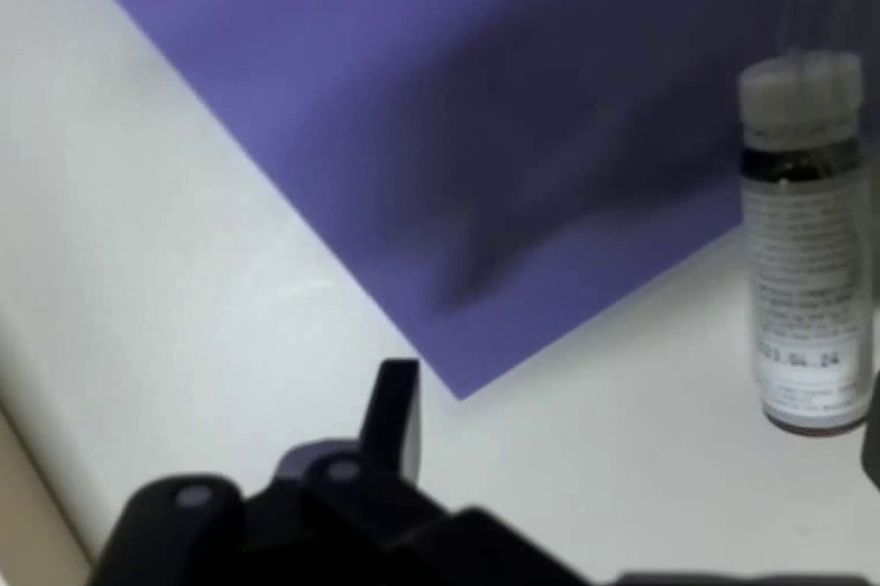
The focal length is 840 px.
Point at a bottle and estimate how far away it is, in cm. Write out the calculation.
Location: (809, 261)
Opposite edges: (800, 51), (817, 434)
Span in the image = sqrt((817 - 800)^2 + (434 - 51)^2) = 383 px
Actual span ≈ 8.1 cm
Depth = focal length * actual span / span in the image = 840 * 8.1 / 383 = 17.8 cm
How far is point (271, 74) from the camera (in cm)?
17.7
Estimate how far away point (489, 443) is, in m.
0.212
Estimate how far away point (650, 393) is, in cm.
20.6
